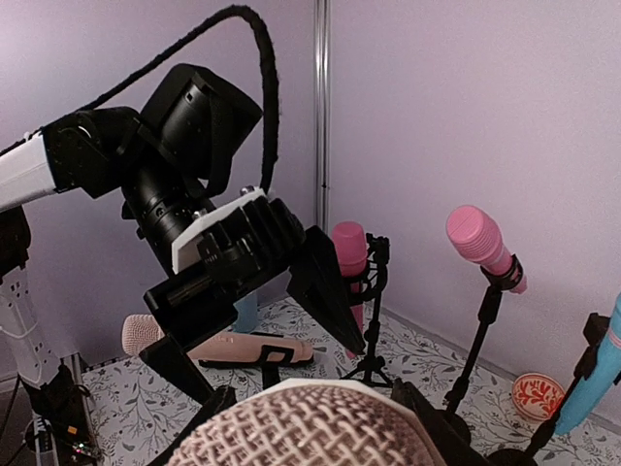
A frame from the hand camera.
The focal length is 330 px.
How far off is the surface at (296, 295) from whoever took this picture?
Around 24.6 centimetres.
How far is the surface at (179, 51) from where the picture was taken?
Around 59.2 centimetres.
What's the camera depth reading for the surface at (336, 41)?
Around 77.1 centimetres.
How much farther than the surface at (354, 232) is the surface at (435, 96) from the camera?
Around 23.1 centimetres.
